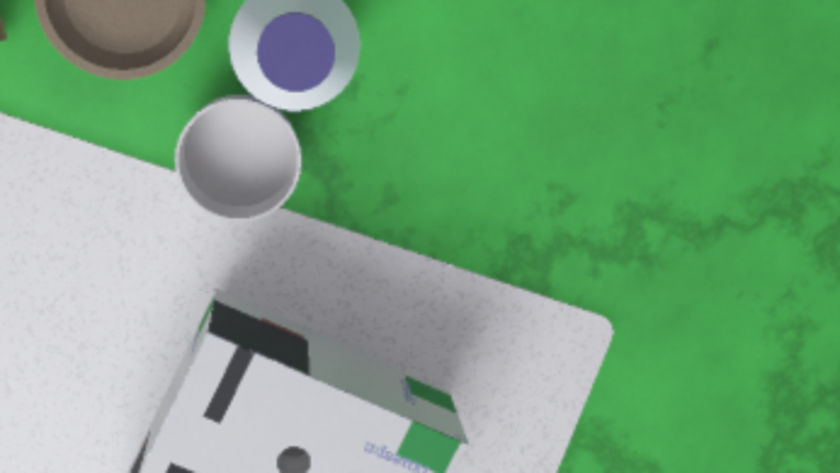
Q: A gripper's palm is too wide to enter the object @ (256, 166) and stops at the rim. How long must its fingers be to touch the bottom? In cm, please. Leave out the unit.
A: 2
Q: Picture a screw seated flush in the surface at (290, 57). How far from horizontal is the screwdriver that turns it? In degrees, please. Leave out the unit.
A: 90
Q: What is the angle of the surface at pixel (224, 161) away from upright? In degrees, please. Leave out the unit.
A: 90
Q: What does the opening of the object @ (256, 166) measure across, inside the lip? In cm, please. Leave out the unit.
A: 5
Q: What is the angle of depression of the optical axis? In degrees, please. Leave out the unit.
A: 75
